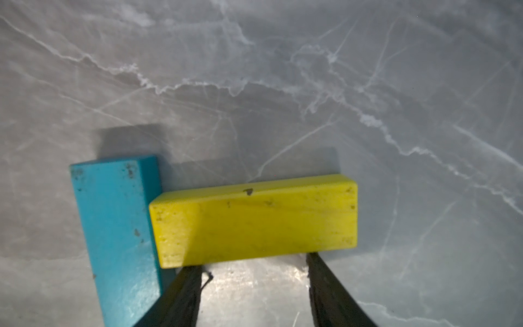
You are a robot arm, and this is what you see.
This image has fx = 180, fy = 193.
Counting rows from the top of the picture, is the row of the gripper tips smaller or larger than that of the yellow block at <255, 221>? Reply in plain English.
The row number is larger for the gripper tips.
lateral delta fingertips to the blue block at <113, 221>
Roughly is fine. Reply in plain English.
The left-right offset of the blue block at <113, 221> with respect to the end effector is 0.06 m left.
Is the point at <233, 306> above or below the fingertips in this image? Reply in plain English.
In the image, the point at <233, 306> is below the fingertips.
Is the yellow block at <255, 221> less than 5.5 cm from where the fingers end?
yes
